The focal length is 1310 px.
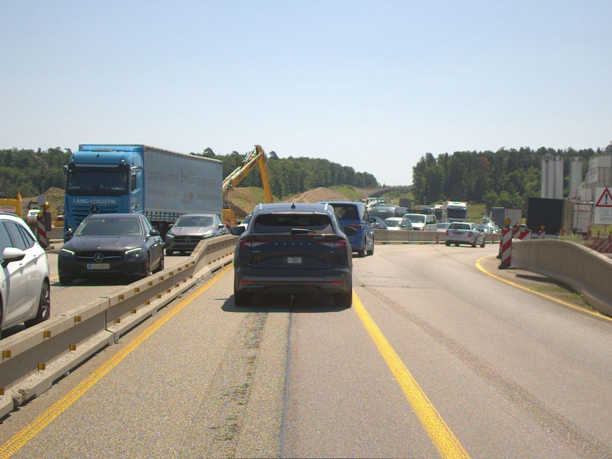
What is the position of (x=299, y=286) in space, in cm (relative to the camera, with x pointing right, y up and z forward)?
(-9, -81, 1872)

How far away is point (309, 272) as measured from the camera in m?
18.7

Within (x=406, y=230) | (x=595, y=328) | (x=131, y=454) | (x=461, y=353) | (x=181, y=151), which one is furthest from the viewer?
(x=406, y=230)

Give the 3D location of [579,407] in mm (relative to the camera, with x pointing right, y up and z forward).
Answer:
(2146, -1388, 10288)

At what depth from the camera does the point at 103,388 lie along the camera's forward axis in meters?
11.1

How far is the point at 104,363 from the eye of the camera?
41.8ft

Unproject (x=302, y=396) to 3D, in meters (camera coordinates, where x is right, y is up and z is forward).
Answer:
(-0.03, -1.34, 10.59)

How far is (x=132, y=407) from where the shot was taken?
9964 mm

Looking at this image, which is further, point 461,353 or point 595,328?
point 595,328

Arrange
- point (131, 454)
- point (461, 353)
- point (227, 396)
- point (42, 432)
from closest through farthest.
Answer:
point (131, 454), point (42, 432), point (227, 396), point (461, 353)

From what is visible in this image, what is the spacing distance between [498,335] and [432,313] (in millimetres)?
3312

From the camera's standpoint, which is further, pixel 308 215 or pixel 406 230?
pixel 406 230

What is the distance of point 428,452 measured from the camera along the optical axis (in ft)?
27.0

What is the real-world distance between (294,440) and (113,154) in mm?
40339

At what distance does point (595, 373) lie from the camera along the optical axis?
1247cm

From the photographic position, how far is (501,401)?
34.8 ft

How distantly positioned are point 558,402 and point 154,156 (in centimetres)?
3999

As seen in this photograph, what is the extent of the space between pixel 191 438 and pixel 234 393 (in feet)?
7.05

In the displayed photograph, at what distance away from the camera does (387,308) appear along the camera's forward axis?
66.0 feet

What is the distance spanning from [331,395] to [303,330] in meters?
5.60

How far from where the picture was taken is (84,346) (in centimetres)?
1226

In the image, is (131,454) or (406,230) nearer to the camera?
(131,454)

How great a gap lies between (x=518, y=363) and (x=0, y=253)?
560cm
